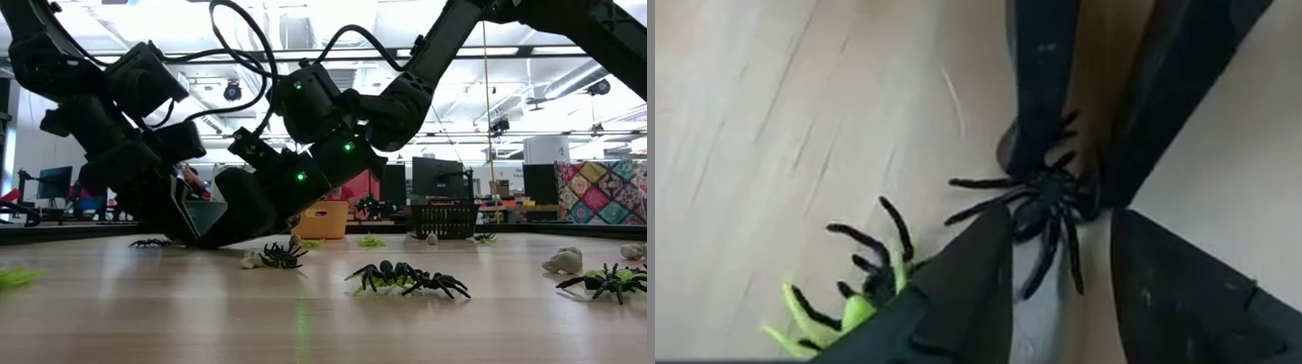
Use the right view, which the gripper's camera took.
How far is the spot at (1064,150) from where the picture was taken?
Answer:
4.7in
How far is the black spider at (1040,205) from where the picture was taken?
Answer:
4.5in
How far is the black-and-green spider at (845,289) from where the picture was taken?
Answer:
4.3in
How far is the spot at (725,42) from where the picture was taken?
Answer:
4.7in
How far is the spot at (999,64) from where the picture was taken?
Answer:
4.8in
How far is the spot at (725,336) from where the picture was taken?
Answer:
4.2in
